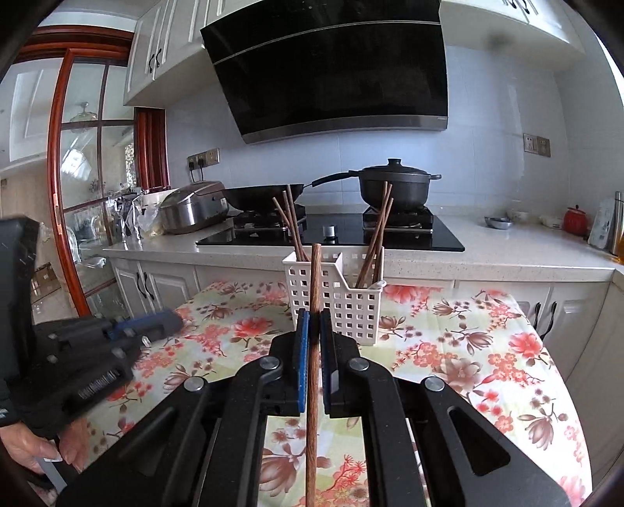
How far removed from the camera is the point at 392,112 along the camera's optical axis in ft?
2.52

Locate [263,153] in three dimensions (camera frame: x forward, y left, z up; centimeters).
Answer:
(111.3, 25.4, 52.7)

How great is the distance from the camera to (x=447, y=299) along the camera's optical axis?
0.47 meters

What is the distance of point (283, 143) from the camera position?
1.07m

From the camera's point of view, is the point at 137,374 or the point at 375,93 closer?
the point at 137,374

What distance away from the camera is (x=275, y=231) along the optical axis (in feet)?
2.61

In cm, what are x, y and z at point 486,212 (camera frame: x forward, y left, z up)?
(86.0, -77.2, 20.2)

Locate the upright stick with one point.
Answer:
(315, 281)

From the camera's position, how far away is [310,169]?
1069 mm

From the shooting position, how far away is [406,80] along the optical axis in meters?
0.65

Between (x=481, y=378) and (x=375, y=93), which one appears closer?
(x=481, y=378)

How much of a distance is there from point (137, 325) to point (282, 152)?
1.10m

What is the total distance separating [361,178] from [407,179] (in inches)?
5.81

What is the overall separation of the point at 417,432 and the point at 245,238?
2.443 ft

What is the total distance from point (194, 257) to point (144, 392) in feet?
1.52

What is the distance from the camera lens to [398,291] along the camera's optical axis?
1.688ft

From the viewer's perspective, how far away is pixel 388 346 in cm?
36.7
